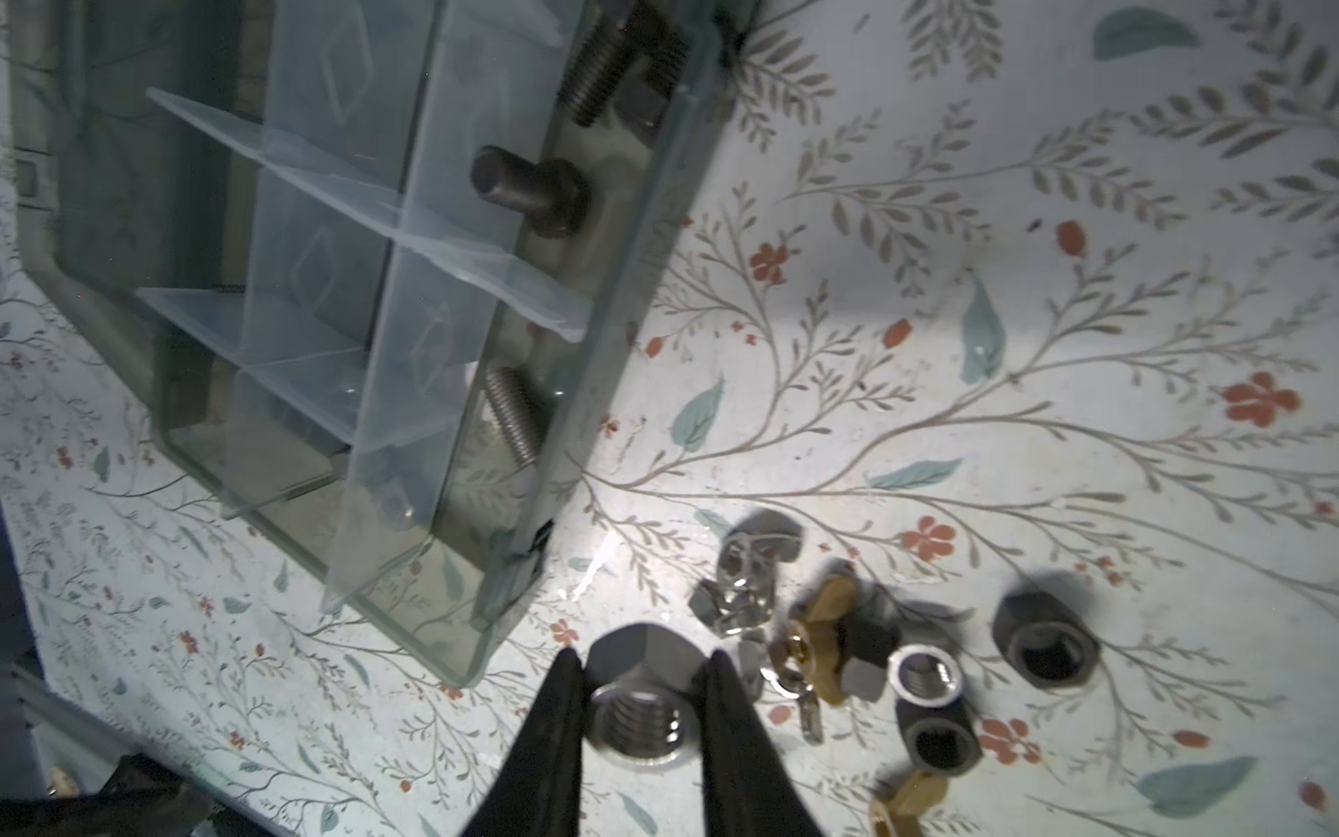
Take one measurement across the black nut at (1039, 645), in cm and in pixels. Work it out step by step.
Physical size ≈ 2.4 cm
Opposite edges: (1015, 670), (1072, 613)
Size in pixels = √((1072 − 1015)² + (670 − 613)²) = 81 px
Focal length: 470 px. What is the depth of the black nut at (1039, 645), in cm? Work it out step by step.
Depth = focal length × physical size / size in pixels = 470 × 2.4 / 81 = 13.9 cm
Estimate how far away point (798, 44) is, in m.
0.15
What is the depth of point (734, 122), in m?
0.16
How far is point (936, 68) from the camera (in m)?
0.14
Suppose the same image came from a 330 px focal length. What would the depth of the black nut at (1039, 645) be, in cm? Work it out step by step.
Depth = focal length × physical size / size in pixels = 330 × 2.4 / 81 = 9.8 cm
